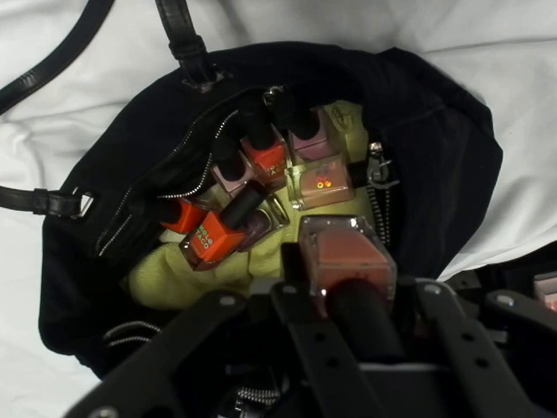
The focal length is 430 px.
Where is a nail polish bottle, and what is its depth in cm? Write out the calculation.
Position in the image: (353, 253)
Opposite edges: (305, 267), (386, 249)
Size in pixels = sqrt((386 - 305)^2 + (267 - 249)^2) = 83 px
True size: about 2.8 cm
Distance = focal length * true size / size in pixels = 430 * 2.8 / 83 = 14.5 cm
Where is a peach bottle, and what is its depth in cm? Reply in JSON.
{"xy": [324, 185], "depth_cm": 29.0}
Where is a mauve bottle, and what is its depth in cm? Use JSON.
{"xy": [314, 144], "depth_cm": 27.3}
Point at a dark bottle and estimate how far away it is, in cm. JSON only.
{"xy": [259, 225], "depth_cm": 31.1}
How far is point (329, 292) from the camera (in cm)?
13.4
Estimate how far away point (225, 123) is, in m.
0.278
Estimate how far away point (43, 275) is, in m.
0.268
